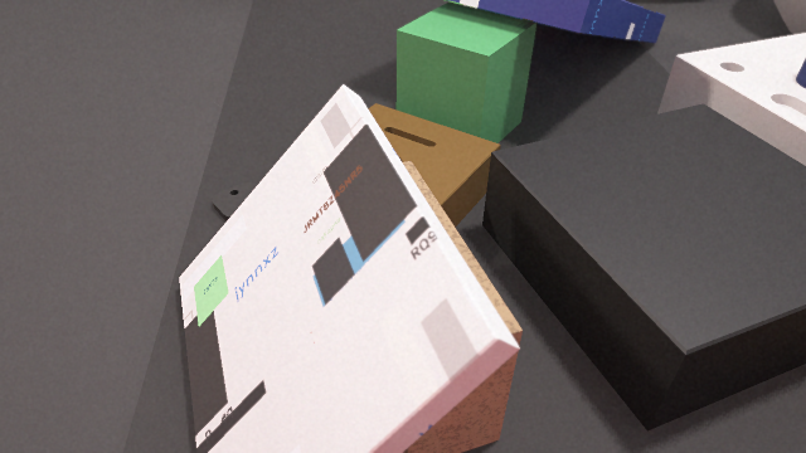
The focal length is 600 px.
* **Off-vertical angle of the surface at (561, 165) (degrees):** 90
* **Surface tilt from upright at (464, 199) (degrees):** 0
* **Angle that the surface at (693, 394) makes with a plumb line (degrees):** 0
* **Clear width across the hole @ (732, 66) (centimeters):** 1.2
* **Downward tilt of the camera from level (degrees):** 40
